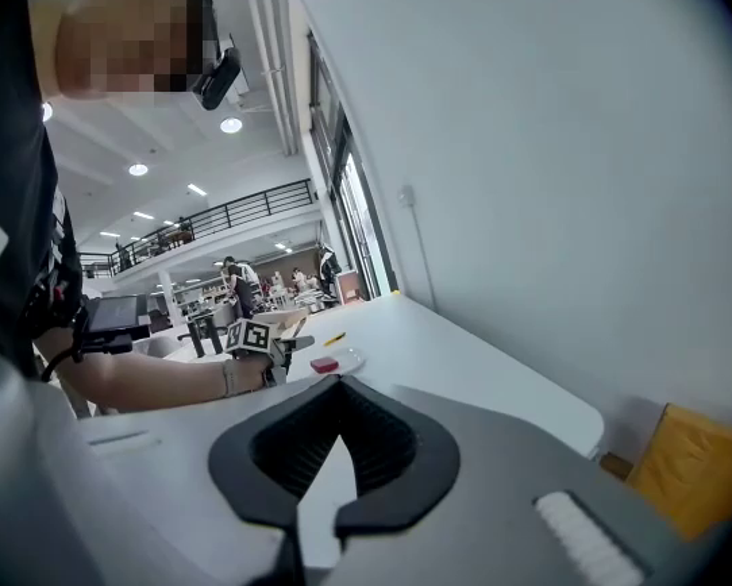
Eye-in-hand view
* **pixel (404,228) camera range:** 41in
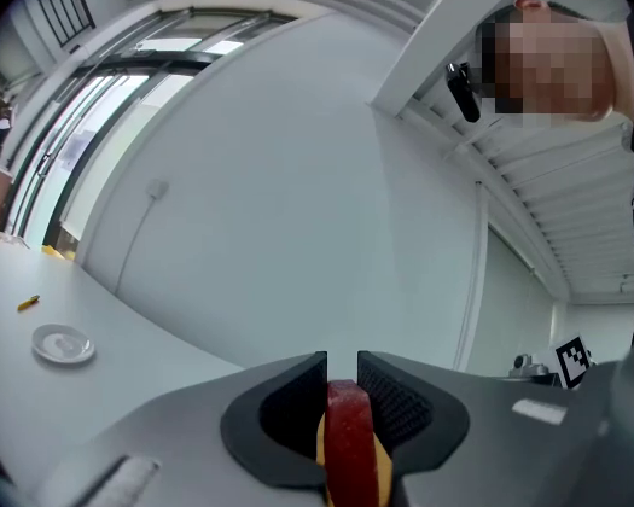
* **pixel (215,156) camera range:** 31in
